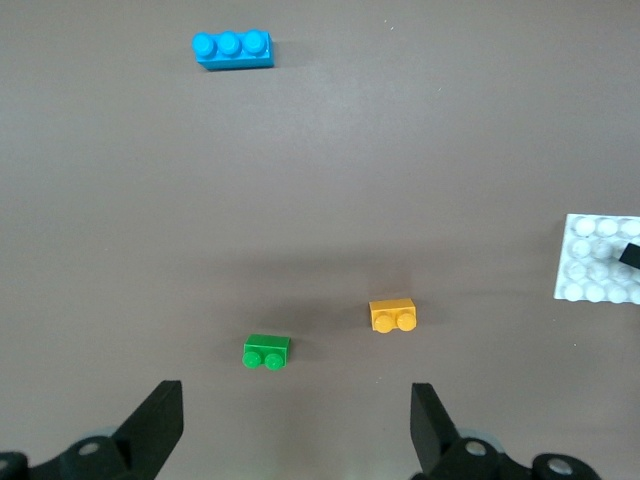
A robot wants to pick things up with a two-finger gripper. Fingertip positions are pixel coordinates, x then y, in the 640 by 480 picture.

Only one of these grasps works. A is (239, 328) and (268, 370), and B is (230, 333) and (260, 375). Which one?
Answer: A

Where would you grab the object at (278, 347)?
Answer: [[237, 348], [295, 355]]

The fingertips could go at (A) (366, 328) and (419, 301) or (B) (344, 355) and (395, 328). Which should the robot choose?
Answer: A

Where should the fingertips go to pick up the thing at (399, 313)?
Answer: [[363, 302], [417, 324]]

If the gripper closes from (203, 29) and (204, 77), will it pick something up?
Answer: Yes

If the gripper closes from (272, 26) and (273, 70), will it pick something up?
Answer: No

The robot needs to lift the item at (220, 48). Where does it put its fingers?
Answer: [[233, 29], [237, 73]]

